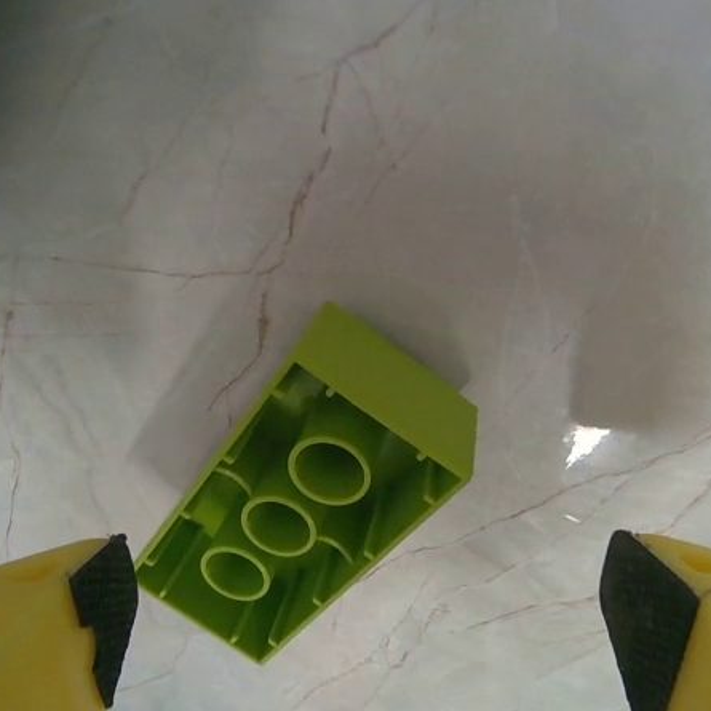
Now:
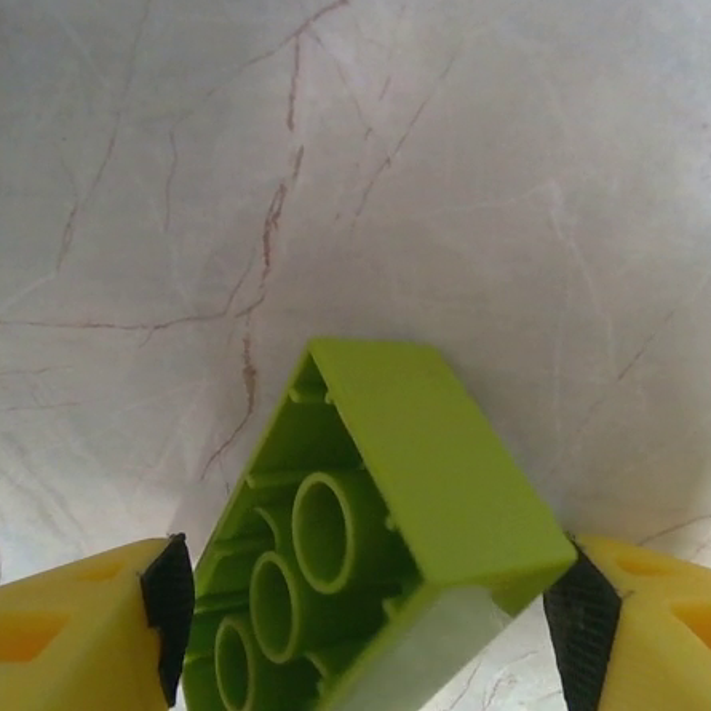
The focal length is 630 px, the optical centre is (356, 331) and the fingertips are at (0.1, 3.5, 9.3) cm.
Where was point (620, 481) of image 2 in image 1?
[543, 439]
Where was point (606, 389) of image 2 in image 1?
[540, 361]
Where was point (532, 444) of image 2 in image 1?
[479, 402]
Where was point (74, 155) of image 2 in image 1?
[150, 133]
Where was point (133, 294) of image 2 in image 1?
[178, 248]
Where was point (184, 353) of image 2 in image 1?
[212, 301]
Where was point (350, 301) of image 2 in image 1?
[351, 271]
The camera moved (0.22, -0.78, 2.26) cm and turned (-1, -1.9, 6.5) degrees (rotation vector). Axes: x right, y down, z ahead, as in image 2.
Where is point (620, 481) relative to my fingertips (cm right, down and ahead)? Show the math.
Match in image 1: (543, 439)
Lens distortion: small
Without the rotation = (543, 439) rotated by (1, 1.9, -6.5) degrees = (576, 406)
Parallax in y = 406 - 481 = -75 px
Pixels from centre = 406 - 331 = 75 px
Depth = (focal length * move down - pixels from centre * move ahead) / parallax = (630 * (-0.78) - 75 * 2.26) / (-75) = (-491.4 - 169.5) / (-75) = -660.9 / (-75) = 8.8 cm
Right of the camera = (x - centre x) * depth / focal length = (620 - 356) * 8.8 / 630 = 3.7 cm
Down from the camera = (y - centre y) * depth / focal length = (481 - 331) * 8.8 / 630 = 2.1 cm
Offset = (right, down, depth) - fingertips = (3.7, 2.1, 8.8) - (0.1, 3.5, 9.3) = (3.6, -1.4, -0.5) cm
Between the fingers? maybe
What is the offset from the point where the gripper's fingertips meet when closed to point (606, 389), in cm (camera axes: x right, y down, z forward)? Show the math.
Match in image 1: (540, 361)
Lens distortion: small
Without the rotation = (540, 361) rotated by (1, 1.9, -6.5) degrees = (564, 328)
Parallax in y = 328 - 389 = -61 px
Pixels from centre = 328 - 331 = -3 px
Depth = (focal length * move down - pixels from centre * move ahead) / parallax = (630 * (-0.78) - (-3) * 2.26) / (-61) = (-491.4 - (-6.78)) / (-61) = -484.62 / (-61) = 7.9 cm
Right of the camera = (x - centre x) * depth / focal length = (606 - 356) * 7.9 / 630 = 3.1 cm
Down from the camera = (y - centre y) * depth / focal length = (389 - 331) * 7.9 / 630 = 0.7 cm
Offset = (right, down, depth) - fingertips = (3.1, 0.7, 7.9) - (0.1, 3.5, 9.3) = (3.0, -2.8, -1.4) cm
Between the fingers? no
